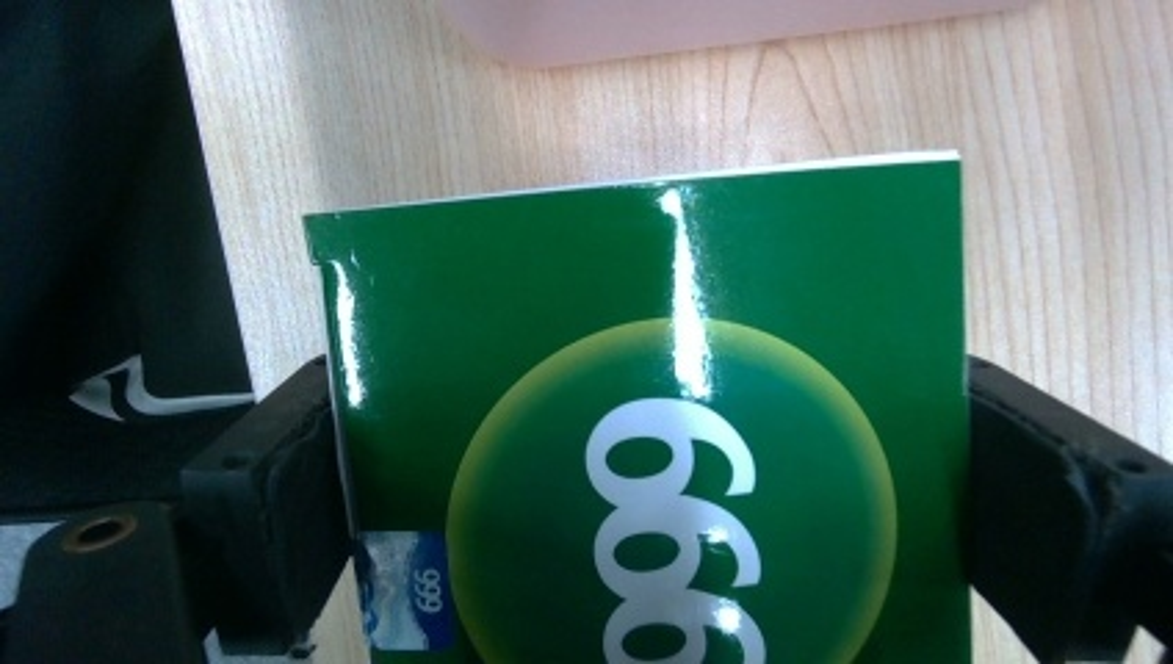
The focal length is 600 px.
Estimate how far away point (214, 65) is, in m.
0.136
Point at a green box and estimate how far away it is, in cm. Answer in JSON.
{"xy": [648, 361], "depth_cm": 6.7}
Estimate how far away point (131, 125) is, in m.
0.166
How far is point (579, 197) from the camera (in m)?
0.065
